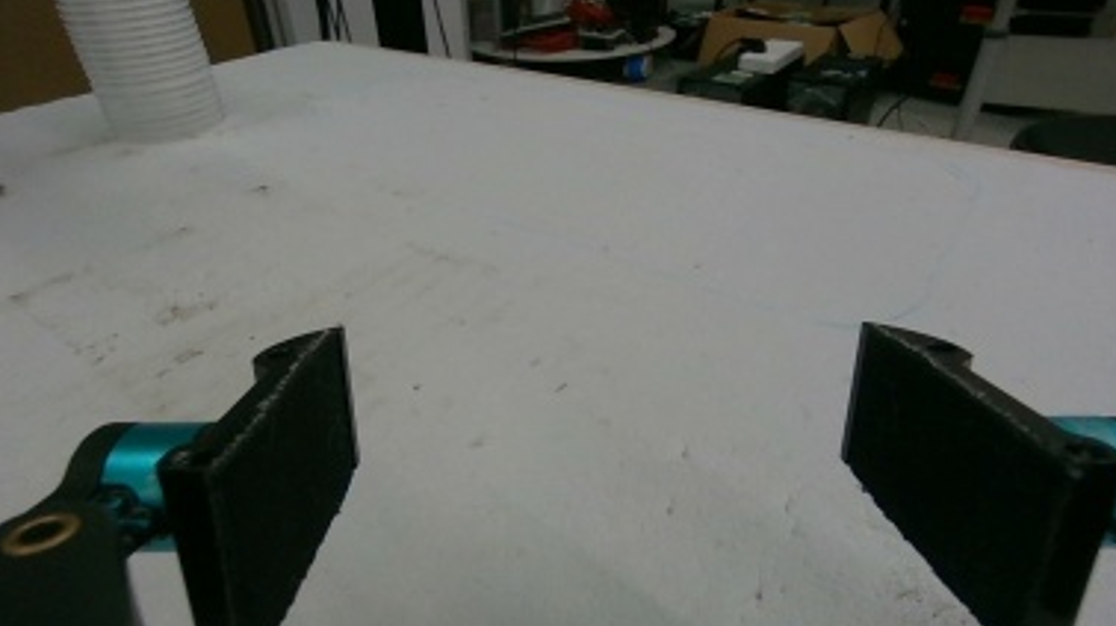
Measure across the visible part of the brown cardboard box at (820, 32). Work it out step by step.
Actual size ≈ 46.9 cm
Opposite edges: (707, 32), (896, 32)
Size in pixels = 896 - 707 = 189 px
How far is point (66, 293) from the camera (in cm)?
25.0
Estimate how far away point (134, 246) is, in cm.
28.0
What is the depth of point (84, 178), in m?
0.35
